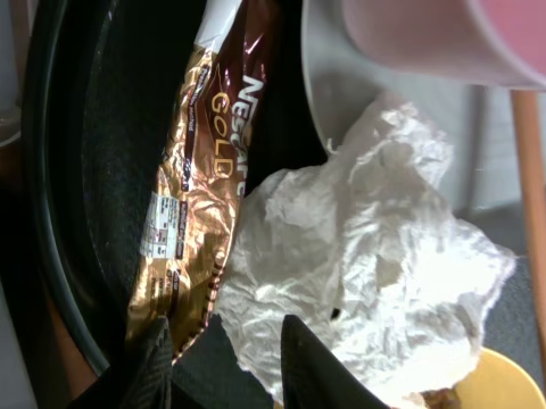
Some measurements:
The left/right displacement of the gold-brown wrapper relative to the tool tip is 0.9 centimeters to the left.
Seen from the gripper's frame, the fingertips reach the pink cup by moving 5.5 centimeters to the right, 6.9 centimeters up and 0.6 centimeters forward.
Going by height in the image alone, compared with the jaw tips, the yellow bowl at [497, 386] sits lower.
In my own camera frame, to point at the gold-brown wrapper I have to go up.
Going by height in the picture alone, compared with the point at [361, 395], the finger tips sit higher.
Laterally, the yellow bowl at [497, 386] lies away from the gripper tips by 11.9 centimeters to the right.
